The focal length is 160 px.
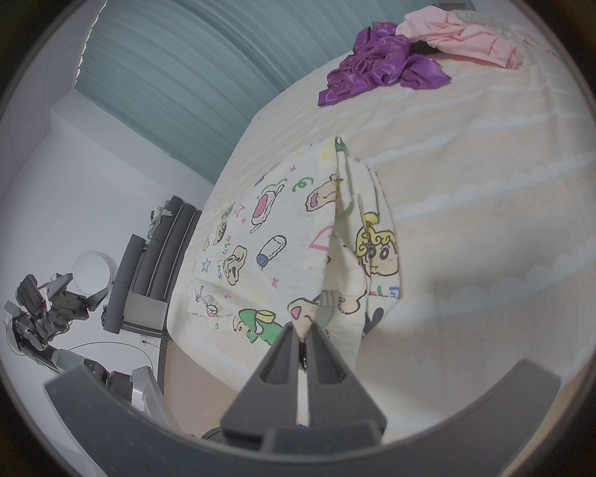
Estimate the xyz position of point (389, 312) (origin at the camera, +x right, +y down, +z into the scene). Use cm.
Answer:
(6.2, 4.9, 9.3)

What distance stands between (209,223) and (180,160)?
202.8cm

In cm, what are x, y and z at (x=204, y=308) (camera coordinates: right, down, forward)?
(-11.4, 8.5, 17.0)

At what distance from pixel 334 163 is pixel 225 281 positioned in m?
0.159

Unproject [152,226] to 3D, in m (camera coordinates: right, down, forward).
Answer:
(-1.618, -0.136, 1.406)

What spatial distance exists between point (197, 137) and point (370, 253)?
212.1cm

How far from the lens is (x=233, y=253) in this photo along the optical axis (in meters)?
0.168

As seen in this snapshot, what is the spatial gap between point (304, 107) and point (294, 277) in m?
0.501

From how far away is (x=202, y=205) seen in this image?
190.5cm

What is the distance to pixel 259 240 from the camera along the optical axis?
5.77 inches

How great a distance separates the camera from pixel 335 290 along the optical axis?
0.307 ft

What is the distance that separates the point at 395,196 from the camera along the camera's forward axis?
126mm

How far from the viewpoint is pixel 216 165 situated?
1.839 m

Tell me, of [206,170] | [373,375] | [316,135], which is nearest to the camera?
[373,375]

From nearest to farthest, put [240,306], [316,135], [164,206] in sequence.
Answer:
[240,306] < [316,135] < [164,206]

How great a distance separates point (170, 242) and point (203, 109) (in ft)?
4.704

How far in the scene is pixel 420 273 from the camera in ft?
0.298

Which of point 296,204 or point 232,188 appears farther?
point 232,188

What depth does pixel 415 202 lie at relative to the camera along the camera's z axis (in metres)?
0.112

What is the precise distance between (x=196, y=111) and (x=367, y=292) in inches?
79.09

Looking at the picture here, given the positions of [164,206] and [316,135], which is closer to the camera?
[316,135]

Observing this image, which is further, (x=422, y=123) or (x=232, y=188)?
(x=232, y=188)

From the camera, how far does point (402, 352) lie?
0.250ft
